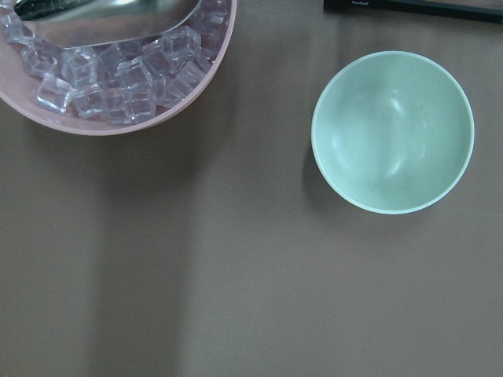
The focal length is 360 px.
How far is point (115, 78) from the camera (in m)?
0.297
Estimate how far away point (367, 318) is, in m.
0.360
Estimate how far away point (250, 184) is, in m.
0.356
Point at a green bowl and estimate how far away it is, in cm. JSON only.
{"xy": [394, 131], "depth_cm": 35.0}
